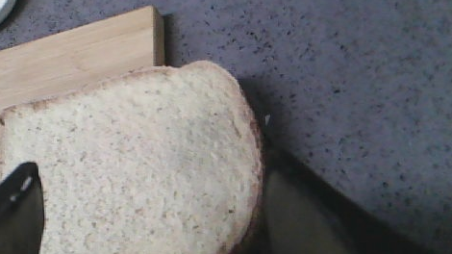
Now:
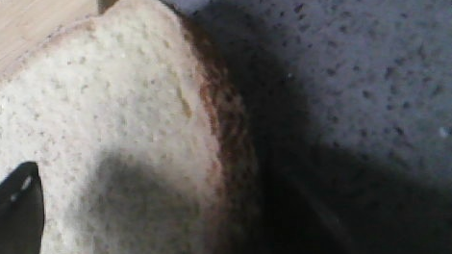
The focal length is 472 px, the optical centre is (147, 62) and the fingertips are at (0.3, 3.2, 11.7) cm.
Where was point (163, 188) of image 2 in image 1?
[219, 174]
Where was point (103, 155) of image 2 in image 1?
[173, 151]
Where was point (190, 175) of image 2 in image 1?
[240, 168]
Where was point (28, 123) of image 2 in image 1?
[105, 125]
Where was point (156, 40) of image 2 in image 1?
[219, 91]
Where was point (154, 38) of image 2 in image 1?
[217, 89]
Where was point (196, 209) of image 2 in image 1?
[242, 186]
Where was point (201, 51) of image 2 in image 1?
[249, 103]
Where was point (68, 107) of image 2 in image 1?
[144, 119]
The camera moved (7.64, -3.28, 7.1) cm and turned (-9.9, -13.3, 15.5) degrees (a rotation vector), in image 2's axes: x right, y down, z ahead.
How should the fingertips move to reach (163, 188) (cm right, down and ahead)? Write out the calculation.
In image 1: (219, 174)
Lens distortion: small
Corrected for the turn = (219, 174) rotated by (9.9, 13.3, -15.5) degrees = (352, 56)
Parallax in x = 352 - 163 = 189 px
Pixels from centre = 352 - 147 = 205 px
Depth = (focal length × move right - pixels from centre × move ahead) / parallax = (472 × 7.64 - 205 × 7.1) / 189 = (3606.08 - 1455.5) / 189 = 2150.58 / 189 = 11.4 cm
Right of the camera = (x - centre x) × depth / focal length = (163 - 147) × 11.4 / 472 = 0.4 cm
Down from the camera = (y - centre y) × depth / focal length = (188 - 62) × 11.4 / 472 = 3.0 cm
From the fingertips = (right, down, depth) - fingertips = (0.4, 3.0, 11.4) - (0.3, 3.2, 11.7) = (0.1, -0.2, -0.3) cm
Would closing now pinch that exact spot? yes
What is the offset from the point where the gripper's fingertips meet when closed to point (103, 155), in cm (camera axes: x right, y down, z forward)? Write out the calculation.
In image 1: (173, 151)
Lens distortion: small
Corrected for the turn = (173, 151) rotated by (9.9, 13.3, -15.5) degrees = (297, 46)
Parallax in x = 297 - 103 = 194 px
Pixels from centre = 297 - 147 = 150 px
Depth = (focal length × move right - pixels from centre × move ahead) / parallax = (472 × 7.64 - 150 × 7.1) / 194 = (3606.08 - 1065) / 194 = 2541.08 / 194 = 13.1 cm
Right of the camera = (x - centre x) × depth / focal length = (103 - 147) × 13.1 / 472 = -1.2 cm
Down from the camera = (y - centre y) × depth / focal length = (155 - 62) × 13.1 / 472 = 2.6 cm
From the fingertips = (right, down, depth) - fingertips = (-1.2, 2.6, 13.1) - (0.3, 3.2, 11.7) = (-1.5, -0.6, 1.4) cm
Would closing now pinch that exact spot? no
